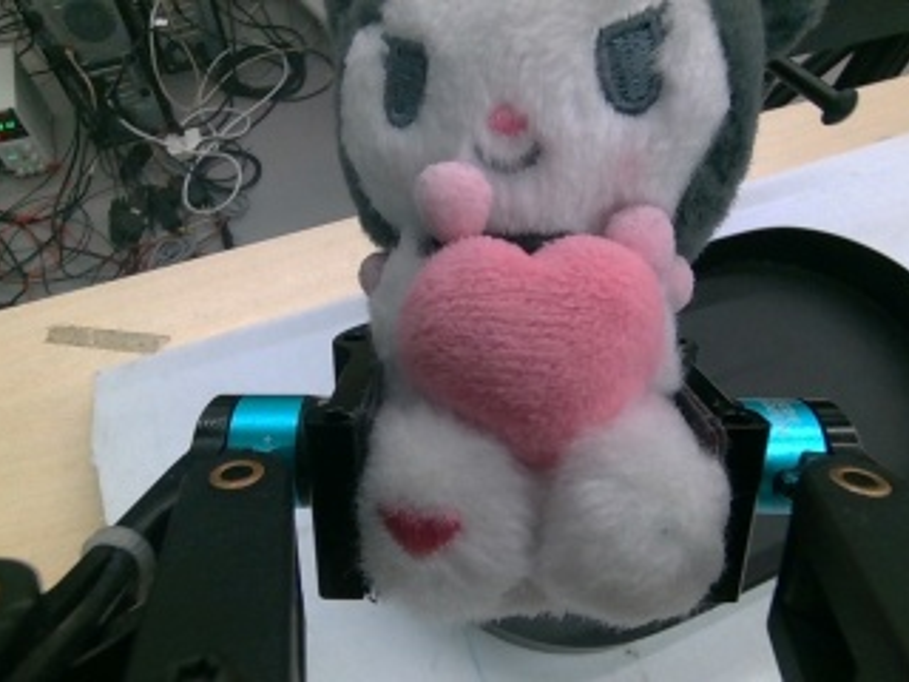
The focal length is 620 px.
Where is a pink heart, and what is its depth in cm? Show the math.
Position in the image: (529, 331)
Opposite edges: (433, 259), (633, 394)
Span in the image = sqrt((633 - 433)**2 + (394 - 259)**2) = 241 px
Real span ~ 2.2 cm
Depth = focal length * real span / span in the image = 620 * 2.2 / 241 = 5.7 cm
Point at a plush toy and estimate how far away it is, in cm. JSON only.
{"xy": [546, 117], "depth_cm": 5.9}
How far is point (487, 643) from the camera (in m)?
0.25
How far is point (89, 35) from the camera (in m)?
1.12
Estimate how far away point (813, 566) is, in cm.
6.8
